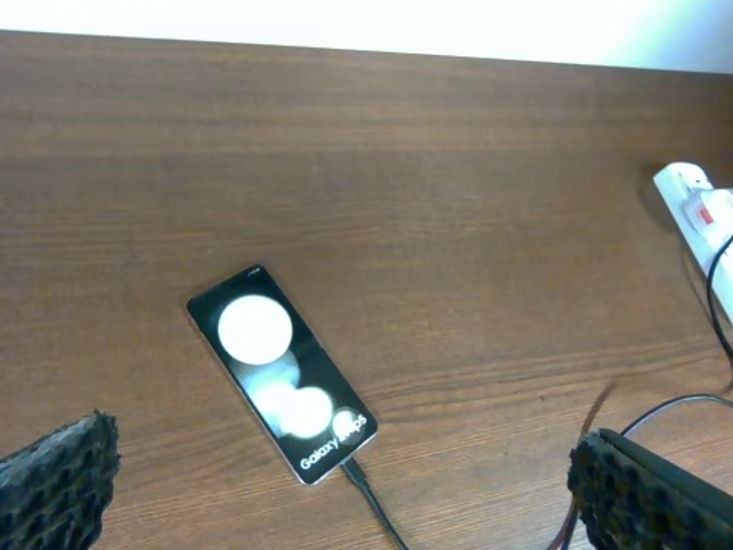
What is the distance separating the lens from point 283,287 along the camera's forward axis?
1.353 feet

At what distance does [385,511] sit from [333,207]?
261 millimetres

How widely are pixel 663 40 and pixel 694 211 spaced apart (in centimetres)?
29.2

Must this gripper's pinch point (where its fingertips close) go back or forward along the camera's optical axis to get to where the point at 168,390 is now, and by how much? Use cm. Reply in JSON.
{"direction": "forward", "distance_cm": 25.5}

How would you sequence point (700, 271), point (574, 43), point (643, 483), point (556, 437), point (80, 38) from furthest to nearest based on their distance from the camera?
point (574, 43) > point (700, 271) > point (80, 38) > point (556, 437) > point (643, 483)

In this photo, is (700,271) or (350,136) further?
(700,271)

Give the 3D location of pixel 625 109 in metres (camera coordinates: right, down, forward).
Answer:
(0.351, -0.225, 0.677)

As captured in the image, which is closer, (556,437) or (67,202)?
(67,202)

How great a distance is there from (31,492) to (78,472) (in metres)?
0.012

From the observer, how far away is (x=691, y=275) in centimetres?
56.5

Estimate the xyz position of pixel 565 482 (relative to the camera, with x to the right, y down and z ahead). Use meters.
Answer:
(0.163, 0.170, 0.408)

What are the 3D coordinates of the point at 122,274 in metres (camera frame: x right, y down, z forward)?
(-0.189, -0.001, 0.378)

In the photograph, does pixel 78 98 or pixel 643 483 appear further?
pixel 78 98

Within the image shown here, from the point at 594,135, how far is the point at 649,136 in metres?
0.095

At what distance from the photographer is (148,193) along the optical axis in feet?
1.362

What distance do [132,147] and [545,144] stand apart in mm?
454

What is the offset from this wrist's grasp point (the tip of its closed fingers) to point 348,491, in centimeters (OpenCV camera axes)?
(-1.0, 12.1, 26.0)

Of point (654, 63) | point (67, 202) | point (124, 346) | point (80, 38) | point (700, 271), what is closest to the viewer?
point (124, 346)

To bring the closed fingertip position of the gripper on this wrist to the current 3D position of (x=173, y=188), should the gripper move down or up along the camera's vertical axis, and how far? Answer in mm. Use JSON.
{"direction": "up", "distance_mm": 108}

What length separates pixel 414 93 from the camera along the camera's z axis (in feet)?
1.865

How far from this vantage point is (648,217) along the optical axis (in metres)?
0.589

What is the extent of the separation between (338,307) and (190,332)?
120mm

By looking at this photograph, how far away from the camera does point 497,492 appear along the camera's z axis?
38.7 cm

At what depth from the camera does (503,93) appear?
0.615 meters

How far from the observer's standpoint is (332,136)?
50.2 cm

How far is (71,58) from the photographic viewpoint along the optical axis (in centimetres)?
45.2

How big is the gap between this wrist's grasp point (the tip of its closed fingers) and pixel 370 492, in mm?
289
